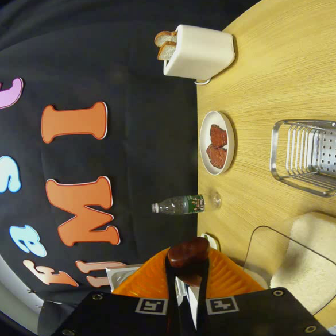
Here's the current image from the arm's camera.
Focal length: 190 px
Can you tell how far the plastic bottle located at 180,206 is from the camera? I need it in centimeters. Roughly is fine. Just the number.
53
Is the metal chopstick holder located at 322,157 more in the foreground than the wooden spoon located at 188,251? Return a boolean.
false
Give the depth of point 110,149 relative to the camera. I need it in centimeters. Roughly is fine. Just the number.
69
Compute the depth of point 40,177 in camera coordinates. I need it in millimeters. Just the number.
662
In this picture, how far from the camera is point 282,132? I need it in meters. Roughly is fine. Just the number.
0.29
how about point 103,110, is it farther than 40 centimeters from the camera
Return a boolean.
true
